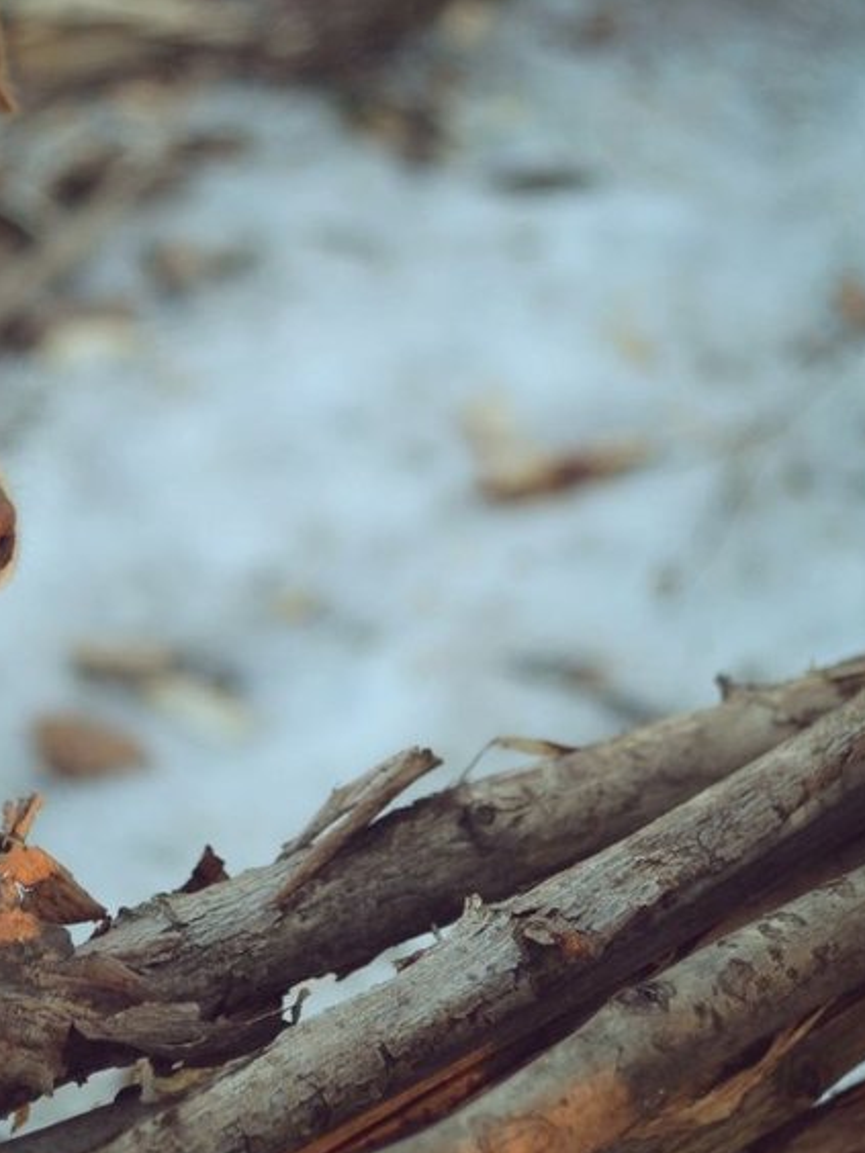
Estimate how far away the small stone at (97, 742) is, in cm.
142.6
